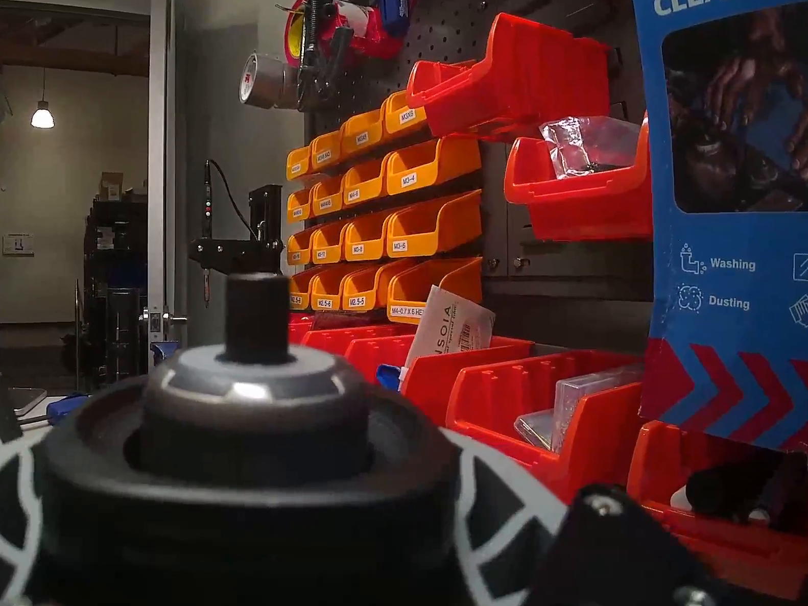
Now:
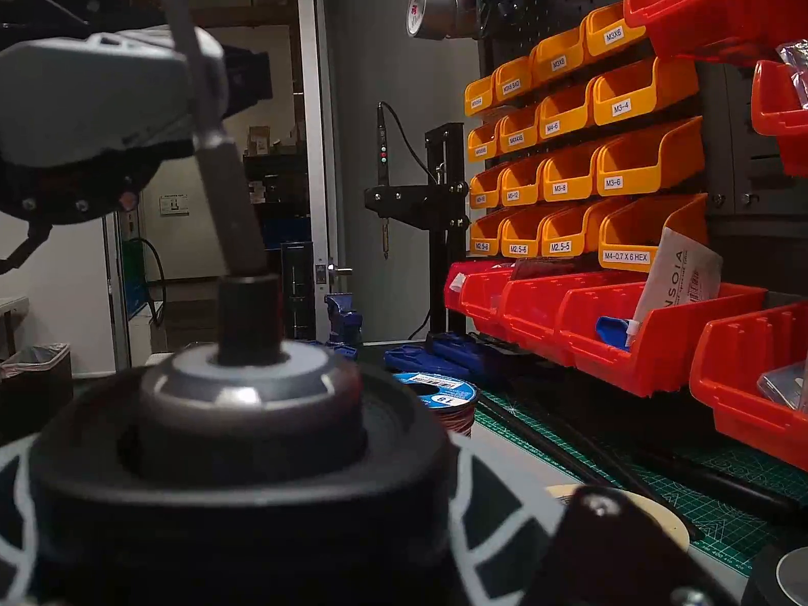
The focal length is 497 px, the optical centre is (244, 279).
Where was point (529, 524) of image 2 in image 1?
on the gripper
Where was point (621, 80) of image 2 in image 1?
[413, 156]
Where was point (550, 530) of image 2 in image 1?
on the gripper
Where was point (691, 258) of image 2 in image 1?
[460, 313]
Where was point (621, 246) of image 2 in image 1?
[405, 302]
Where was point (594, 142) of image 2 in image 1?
[390, 209]
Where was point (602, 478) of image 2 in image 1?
hidden
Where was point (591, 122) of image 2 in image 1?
[384, 191]
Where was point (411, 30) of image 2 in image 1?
[243, 97]
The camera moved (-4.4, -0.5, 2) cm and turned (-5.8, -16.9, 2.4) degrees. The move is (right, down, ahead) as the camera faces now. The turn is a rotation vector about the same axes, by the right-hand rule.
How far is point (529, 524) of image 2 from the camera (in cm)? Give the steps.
Match in image 1: it moves with the camera, so can't triangulate
Depth by eye ≈ 7.0 cm
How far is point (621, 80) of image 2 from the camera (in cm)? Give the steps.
Match in image 1: (413, 156)
Lens distortion: too large to triangulate
Depth by eye ≈ 48.0 cm
